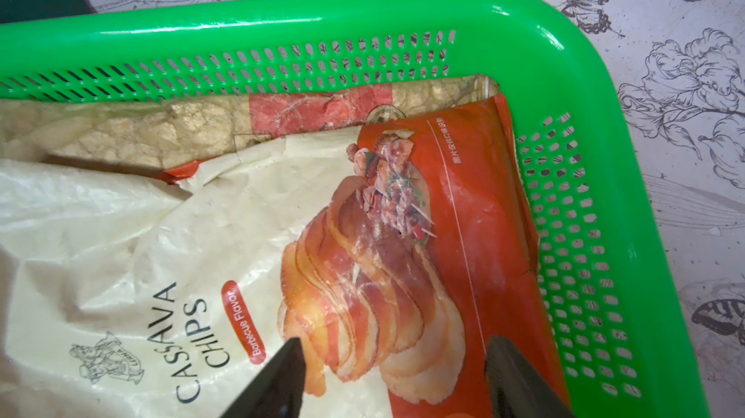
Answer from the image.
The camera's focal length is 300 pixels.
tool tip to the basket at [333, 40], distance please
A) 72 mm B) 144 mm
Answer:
B) 144 mm
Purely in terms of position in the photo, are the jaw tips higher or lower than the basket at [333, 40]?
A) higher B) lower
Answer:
B) lower
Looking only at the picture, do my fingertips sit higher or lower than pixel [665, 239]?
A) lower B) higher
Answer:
A) lower
